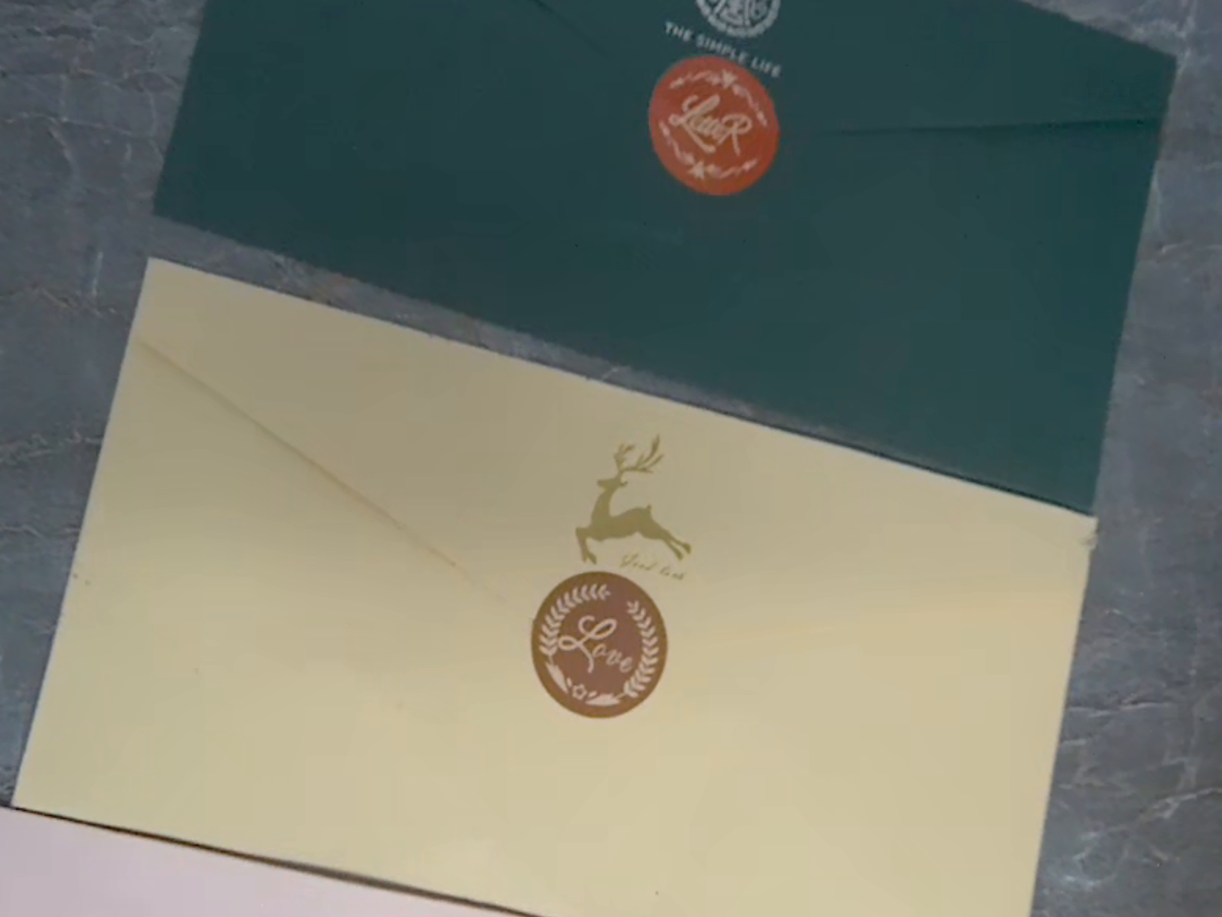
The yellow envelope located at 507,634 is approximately 10.8 centimeters in width.
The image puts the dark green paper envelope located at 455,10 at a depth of 23.5 centimeters.
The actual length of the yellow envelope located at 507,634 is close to 21.8 centimeters.
